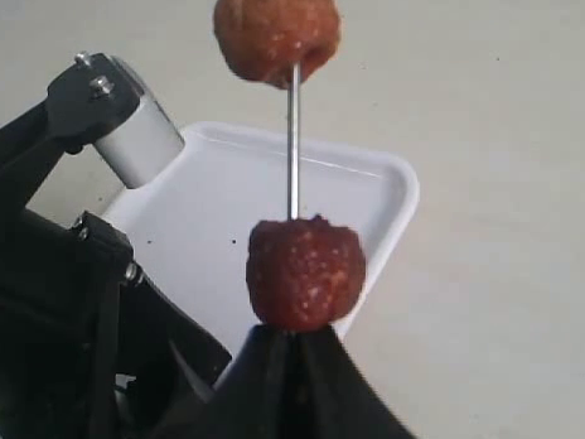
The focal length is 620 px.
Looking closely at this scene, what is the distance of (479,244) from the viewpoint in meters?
0.282

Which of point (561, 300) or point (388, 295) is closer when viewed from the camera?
point (561, 300)

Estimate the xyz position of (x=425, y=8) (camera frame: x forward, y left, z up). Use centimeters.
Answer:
(40.8, -8.8, 13.9)

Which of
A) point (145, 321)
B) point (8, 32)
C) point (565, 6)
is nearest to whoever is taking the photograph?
point (145, 321)

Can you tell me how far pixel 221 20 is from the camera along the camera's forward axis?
0.110 metres

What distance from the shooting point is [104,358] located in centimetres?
19.1

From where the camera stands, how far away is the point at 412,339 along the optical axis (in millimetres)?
267

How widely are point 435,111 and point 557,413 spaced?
0.574ft

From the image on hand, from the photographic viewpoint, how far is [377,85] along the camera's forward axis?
37.9 centimetres

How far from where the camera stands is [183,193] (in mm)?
389

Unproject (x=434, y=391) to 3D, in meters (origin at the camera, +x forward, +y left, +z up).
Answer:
(0.250, -0.056, -0.068)

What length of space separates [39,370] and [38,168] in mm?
63

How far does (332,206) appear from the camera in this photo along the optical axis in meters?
0.330

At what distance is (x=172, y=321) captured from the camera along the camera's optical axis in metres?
0.242

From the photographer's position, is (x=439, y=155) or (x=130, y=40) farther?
(x=130, y=40)

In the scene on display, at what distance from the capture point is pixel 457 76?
1.168 ft

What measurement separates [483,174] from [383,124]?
0.073m

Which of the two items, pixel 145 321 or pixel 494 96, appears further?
pixel 494 96

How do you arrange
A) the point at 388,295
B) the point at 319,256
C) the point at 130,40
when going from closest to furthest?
the point at 319,256
the point at 388,295
the point at 130,40

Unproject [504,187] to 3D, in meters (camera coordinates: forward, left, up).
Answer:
(0.296, -0.100, 0.015)

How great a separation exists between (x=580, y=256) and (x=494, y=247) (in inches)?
1.35

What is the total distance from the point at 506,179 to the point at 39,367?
8.56 inches

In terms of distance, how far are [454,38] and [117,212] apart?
0.774 feet
